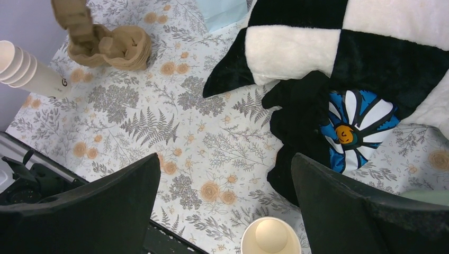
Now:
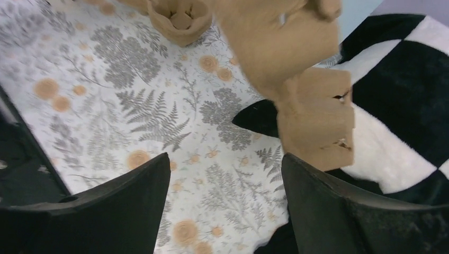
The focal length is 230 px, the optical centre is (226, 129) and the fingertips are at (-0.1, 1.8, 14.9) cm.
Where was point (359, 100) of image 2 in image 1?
[258, 21]
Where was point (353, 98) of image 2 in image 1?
[253, 22]
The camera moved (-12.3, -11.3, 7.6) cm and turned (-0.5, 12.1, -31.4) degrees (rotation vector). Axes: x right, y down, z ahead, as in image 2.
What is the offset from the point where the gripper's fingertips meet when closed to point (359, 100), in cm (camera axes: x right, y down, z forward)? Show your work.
In image 1: (258, 21)
Lens distortion: small
Without the rotation = (258, 21) rotated by (0.5, -12.1, 31.4) degrees = (262, 41)
Parallax in x = 262 - 359 = -97 px
Pixels from centre = 262 - 226 = 36 px
Depth = (focal length · move right - pixels from centre · move ahead) / parallax = (230 · (-12.3) - 36 · 7.6) / (-97) = (-2829 - 273.6) / (-97) = -3102.6 / (-97) = 32.0 cm
Right of the camera ≈ 18.7 cm
Down from the camera ≈ -4.1 cm
Offset = (right, down, depth) - fingertips = (18.7, -4.1, 32.0) - (-0.1, 1.8, 14.9) = (18.8, -5.9, 17.1) cm
Between the fingers? no
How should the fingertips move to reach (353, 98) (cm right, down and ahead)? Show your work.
In image 1: (253, 22)
Lens distortion: small
Without the rotation = (253, 22) rotated by (0.5, -12.1, 31.4) degrees = (258, 39)
Parallax in x = 258 - 353 = -95 px
Pixels from centre = 258 - 226 = 32 px
Depth = (focal length · move right - pixels from centre · move ahead) / parallax = (230 · (-12.3) - 32 · 7.6) / (-95) = (-2829 - 243.2) / (-95) = -3072.2 / (-95) = 32.3 cm
Right of the camera ≈ 18.0 cm
Down from the camera ≈ -4.5 cm
Offset = (right, down, depth) - fingertips = (18.0, -4.5, 32.3) - (-0.1, 1.8, 14.9) = (18.1, -6.3, 17.4) cm
Between the fingers? no
